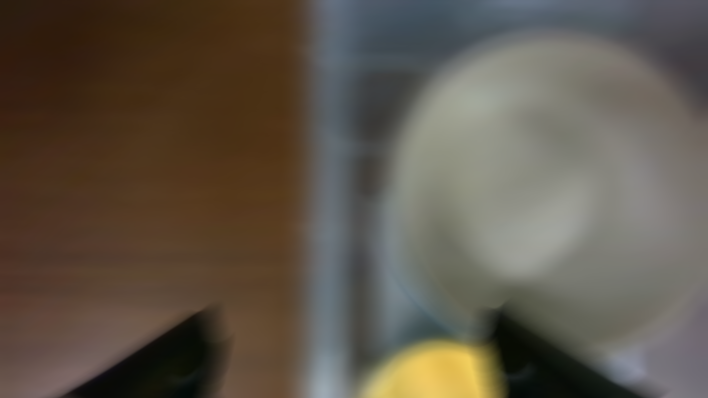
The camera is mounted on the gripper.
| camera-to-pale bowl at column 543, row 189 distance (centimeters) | 27.3 |
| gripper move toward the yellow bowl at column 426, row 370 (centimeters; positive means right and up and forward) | [5.2, -15.0, 10.5] |
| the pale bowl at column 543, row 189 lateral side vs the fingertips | right |
